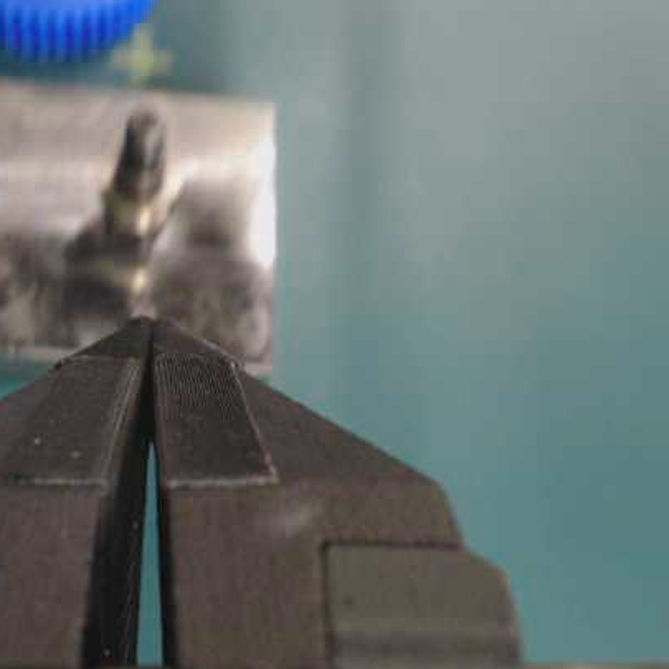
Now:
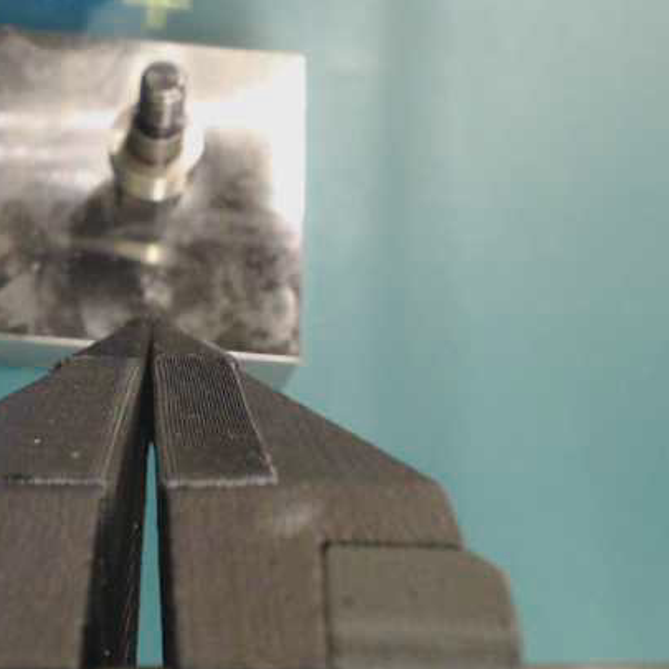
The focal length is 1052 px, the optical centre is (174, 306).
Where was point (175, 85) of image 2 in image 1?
[157, 123]
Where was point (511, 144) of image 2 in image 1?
[461, 182]
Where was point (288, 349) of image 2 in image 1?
[263, 358]
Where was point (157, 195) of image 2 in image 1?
[143, 225]
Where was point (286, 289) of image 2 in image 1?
[260, 307]
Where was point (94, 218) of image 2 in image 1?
[86, 246]
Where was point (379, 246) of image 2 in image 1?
[343, 273]
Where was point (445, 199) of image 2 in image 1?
[402, 230]
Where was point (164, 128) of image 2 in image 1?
[146, 160]
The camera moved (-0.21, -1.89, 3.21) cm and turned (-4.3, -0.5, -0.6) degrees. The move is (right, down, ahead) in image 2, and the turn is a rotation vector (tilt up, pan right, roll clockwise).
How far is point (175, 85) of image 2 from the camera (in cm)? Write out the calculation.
Same point in image 1: (157, 123)
Lens distortion: small
Corrected for the turn = (157, 123) rotated by (4.3, 0.5, 0.6) degrees = (168, 40)
Shift in y = 40 - 85 = -45 px
Pixels from centre = 40 - 306 = -266 px
Depth = (focal length · move down - pixels from centre · move ahead) / shift = (1052 · (-1.89) - (-266) · 3.21) / (-45) = (-1988.28 - (-853.86)) / (-45) = -1134.42 / (-45) = 25.2 cm
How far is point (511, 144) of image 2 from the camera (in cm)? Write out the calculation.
Same point in image 1: (461, 182)
Lens distortion: small
Corrected for the turn = (461, 182) rotated by (4.3, 0.5, 0.6) degrees = (476, 104)
Shift in y = 104 - 144 = -40 px
Pixels from centre = 104 - 306 = -202 px
Depth = (focal length · move down - pixels from centre · move ahead) / shift = (1052 · (-1.89) - (-202) · 3.21) / (-40) = (-1988.28 - (-648.42)) / (-40) = -1339.86 / (-40) = 33.5 cm
